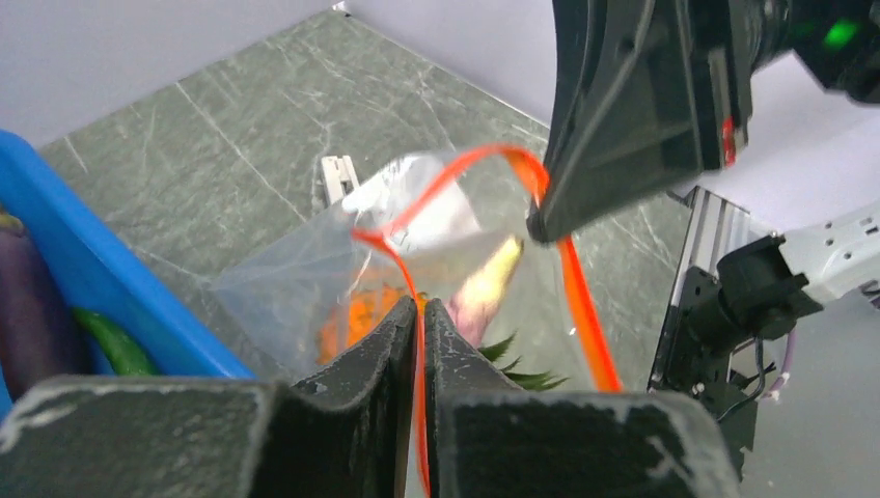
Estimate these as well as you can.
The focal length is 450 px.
Q1. What is the Euclidean distance from the gripper fingertips to the purple eggplant seen at (44,348) in millimeters?
A1. 347mm.

